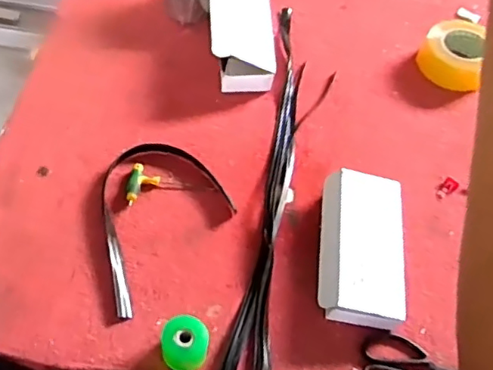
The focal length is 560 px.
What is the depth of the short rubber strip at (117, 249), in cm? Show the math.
Opposite edges: (230, 197), (115, 314)
Physical span ~ 24.8 cm
Span in pixels = sqrt((230 - 115)**2 + (314 - 197)**2) = 164 px
Depth = focal length * physical span / span in pixels = 560 * 24.8 / 164 = 84.7 cm
